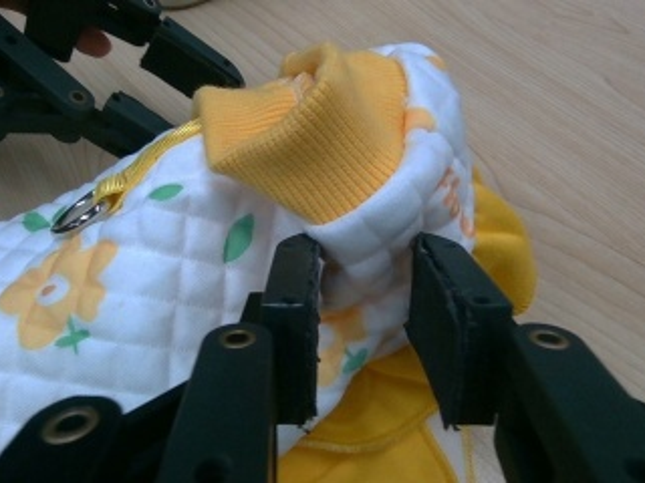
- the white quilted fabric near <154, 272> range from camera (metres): 0.106
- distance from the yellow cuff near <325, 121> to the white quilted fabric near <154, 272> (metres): 0.055
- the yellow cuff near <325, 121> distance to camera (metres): 0.089
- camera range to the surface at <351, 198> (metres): 0.087
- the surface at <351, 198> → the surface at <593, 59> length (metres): 0.234
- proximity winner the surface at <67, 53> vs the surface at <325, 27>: surface at <67, 53>
